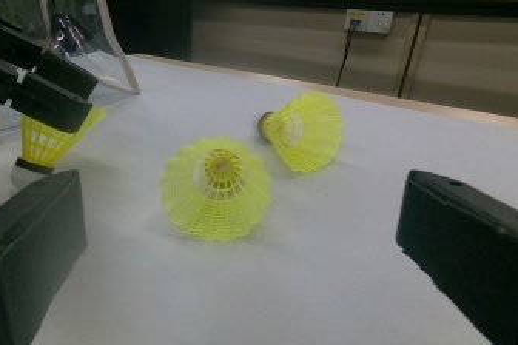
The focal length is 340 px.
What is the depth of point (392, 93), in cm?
139.7
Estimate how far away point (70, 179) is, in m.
0.087
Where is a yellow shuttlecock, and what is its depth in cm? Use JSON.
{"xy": [215, 184], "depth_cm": 24.3}
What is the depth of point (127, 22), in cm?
118.2
